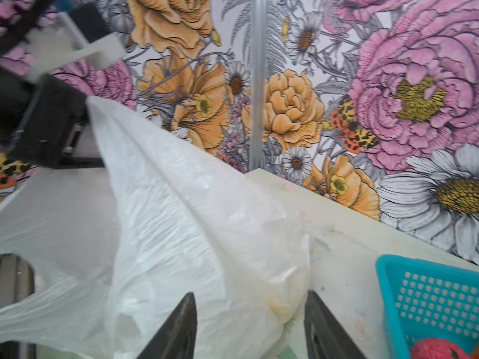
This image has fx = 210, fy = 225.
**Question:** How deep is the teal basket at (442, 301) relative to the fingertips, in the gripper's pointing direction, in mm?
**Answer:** The teal basket at (442, 301) is 145 millimetres ahead.

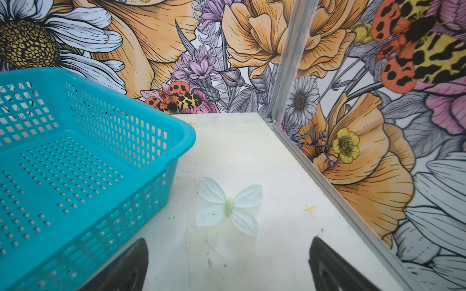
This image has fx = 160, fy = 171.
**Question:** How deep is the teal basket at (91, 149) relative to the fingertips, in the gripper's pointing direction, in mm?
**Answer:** The teal basket at (91, 149) is 204 millimetres ahead.

